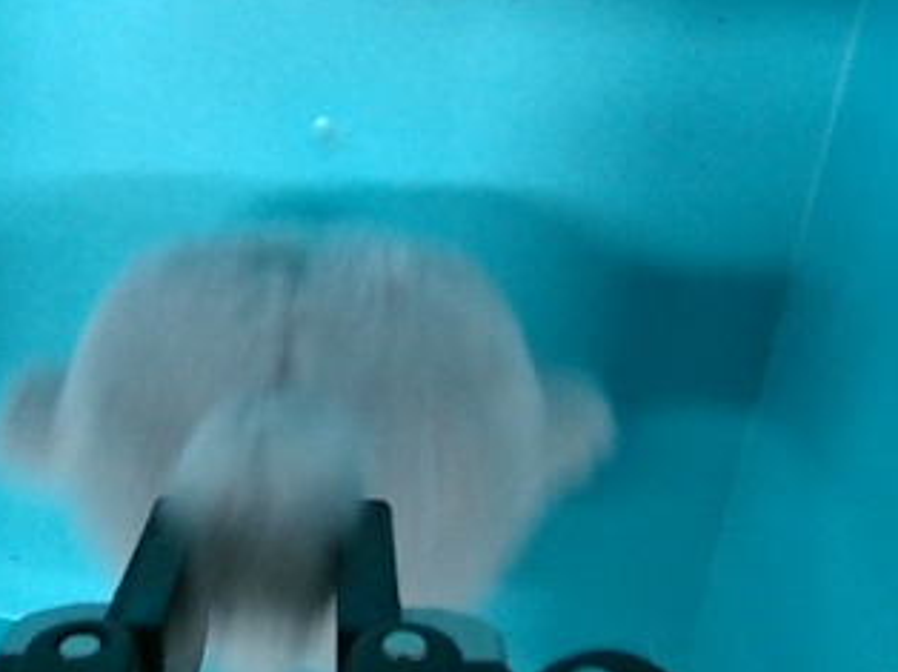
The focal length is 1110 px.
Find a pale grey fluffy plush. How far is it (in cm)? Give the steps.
Location: (275, 376)
Opposite edges: (137, 261), (473, 604)
Apparent size = √((473 − 137)² + (604 − 261)²) = 480 px
Real size ≈ 8.6 cm
Distance from the camera = focal length × real size ÷ apparent size = 1110 × 8.6 ÷ 480 = 19.9 cm
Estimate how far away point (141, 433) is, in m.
0.185
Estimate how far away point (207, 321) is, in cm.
19.5
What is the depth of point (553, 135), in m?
0.250
